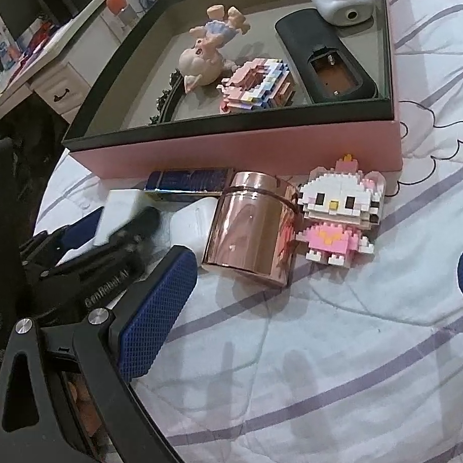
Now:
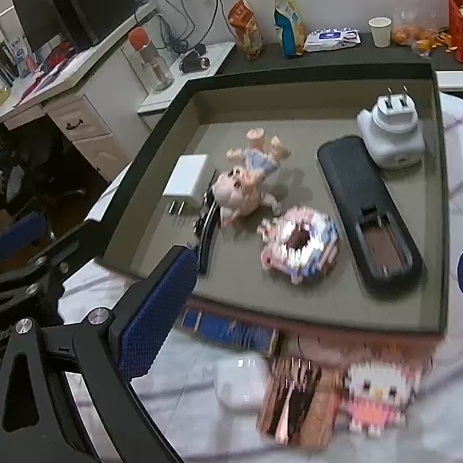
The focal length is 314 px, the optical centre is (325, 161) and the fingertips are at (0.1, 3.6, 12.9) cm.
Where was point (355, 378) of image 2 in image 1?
[307, 192]
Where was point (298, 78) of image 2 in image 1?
out of view
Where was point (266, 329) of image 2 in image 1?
[221, 170]
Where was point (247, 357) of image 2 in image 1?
[201, 201]
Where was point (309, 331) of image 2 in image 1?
[260, 150]
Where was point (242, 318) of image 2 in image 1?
[200, 166]
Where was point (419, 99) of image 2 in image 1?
out of view
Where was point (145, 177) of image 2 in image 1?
[122, 74]
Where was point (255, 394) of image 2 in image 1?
[206, 231]
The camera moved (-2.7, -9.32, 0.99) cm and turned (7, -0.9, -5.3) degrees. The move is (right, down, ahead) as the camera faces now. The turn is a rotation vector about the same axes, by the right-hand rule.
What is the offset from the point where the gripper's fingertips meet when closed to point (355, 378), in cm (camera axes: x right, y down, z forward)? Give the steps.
Same point in image 1: (307, 192)
Lens distortion: too large to triangulate
Depth ≈ 15.1 cm
Right of the camera ≈ 1.8 cm
Down from the camera ≈ 12.7 cm
Offset = (right, down, depth) - fingertips = (1.8, 12.7, 15.1) - (0.1, 3.6, 12.9) = (1.7, 9.1, 2.2) cm
Between the fingers? no
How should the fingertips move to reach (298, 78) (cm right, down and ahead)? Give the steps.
Same point in image 1: out of view, so can't triangulate
Depth ≈ 31.6 cm
Right of the camera ≈ -2.8 cm
Down from the camera ≈ -8.6 cm
Offset = (right, down, depth) - fingertips = (-2.8, -8.6, 31.6) - (0.1, 3.6, 12.9) = (-2.9, -12.2, 18.7) cm
Between the fingers? no
